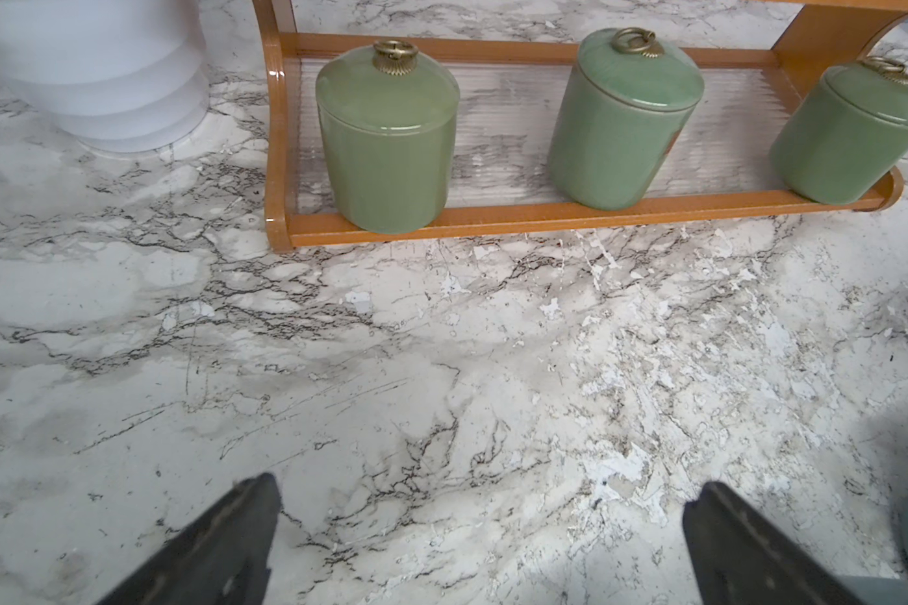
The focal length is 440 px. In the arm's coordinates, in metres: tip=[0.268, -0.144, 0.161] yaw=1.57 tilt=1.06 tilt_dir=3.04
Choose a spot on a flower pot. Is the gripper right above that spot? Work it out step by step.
Flower pot: pixel (97, 49)
Spot straight below the gripper: (429, 533)
Gap right in the picture ~ -0.190 m
Gap up in the picture ~ 0.198 m
Picture right, in the arm's axes = (cos(yaw), sin(yaw)) = (cos(1.57), sin(1.57)) = (0.001, 1.000)
Picture up, in the arm's axes = (-sin(yaw), cos(yaw)) = (-1.000, 0.001)
Move = gap right * picture right + gap up * picture up = -0.190 * (0.001, 1.000) + 0.198 * (-1.000, 0.001) = (-0.198, -0.190) m
New position = tip + move = (0.268, -0.144) + (-0.198, -0.190) = (0.070, -0.334) m
Distance to move = sqrt((-0.198)**2 + (-0.190)**2) = 0.274 m
Lined up (within 0.02 m)? 0.274 >= 0.02, so no
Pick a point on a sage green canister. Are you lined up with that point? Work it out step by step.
Sage green canister: pixel (388, 94)
Spot straight below the gripper: (429, 533)
Gap right in the picture ~ -0.038 m
Gap up in the picture ~ 0.170 m
Picture right, in the arm's axes = (cos(yaw), sin(yaw)) = (cos(1.57), sin(1.57)) = (0.001, 1.000)
Picture up, in the arm's axes = (-sin(yaw), cos(yaw)) = (-1.000, 0.001)
Move = gap right * picture right + gap up * picture up = -0.038 * (0.001, 1.000) + 0.170 * (-1.000, 0.001) = (-0.170, -0.038) m
New position = tip + move = (0.268, -0.144) + (-0.170, -0.038) = (0.098, -0.182) m
Distance to move = sqrt((-0.170)**2 + (-0.038)**2) = 0.174 m
Lined up (within 0.02 m)? 0.174 >= 0.02, so no
